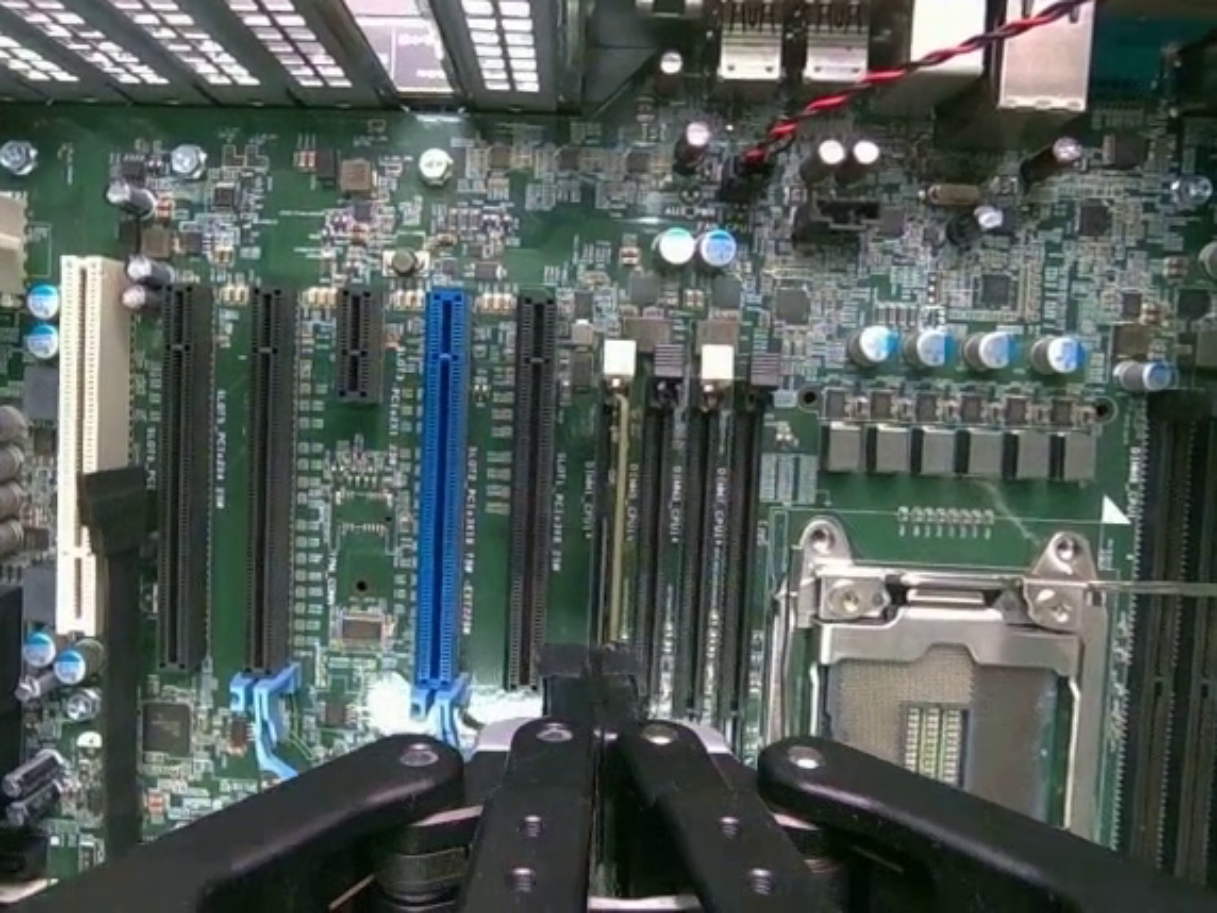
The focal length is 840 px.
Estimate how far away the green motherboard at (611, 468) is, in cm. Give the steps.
True size ~ 24.4 cm
Endpoints: (138, 464), (1179, 473)
Apparent size = sqrt((1179 - 138)**2 + (473 - 464)**2) = 1041 px
Depth = focal length * true size / apparent size = 840 * 24.4 / 1041 = 19.7 cm
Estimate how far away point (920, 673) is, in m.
0.19
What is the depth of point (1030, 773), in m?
0.19
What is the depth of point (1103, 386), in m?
0.19
